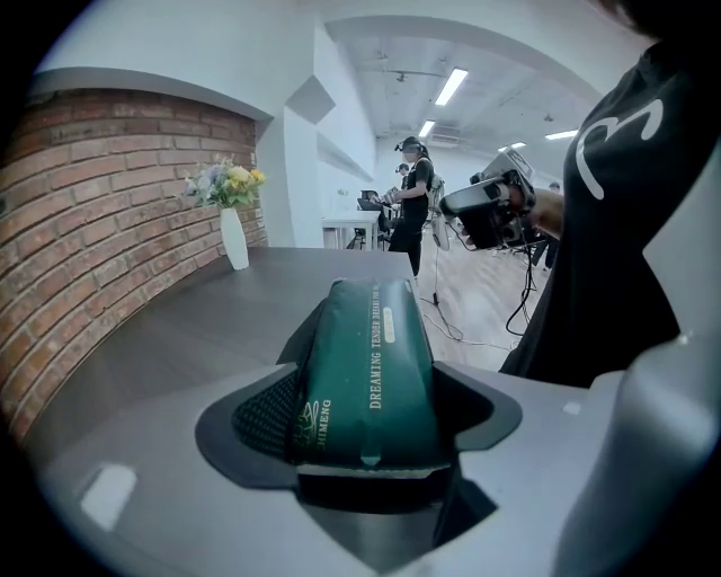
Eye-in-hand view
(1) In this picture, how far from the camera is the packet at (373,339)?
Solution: Around 10 centimeters.
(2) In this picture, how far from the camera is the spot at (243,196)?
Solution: Around 43 centimeters.
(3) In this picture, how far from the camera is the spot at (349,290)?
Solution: Around 12 centimeters.
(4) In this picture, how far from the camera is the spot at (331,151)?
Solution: Around 152 centimeters.
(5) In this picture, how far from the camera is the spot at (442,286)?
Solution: Around 222 centimeters.
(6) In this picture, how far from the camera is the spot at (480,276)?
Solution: Around 250 centimeters.
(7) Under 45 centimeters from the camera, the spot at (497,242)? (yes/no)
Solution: Yes
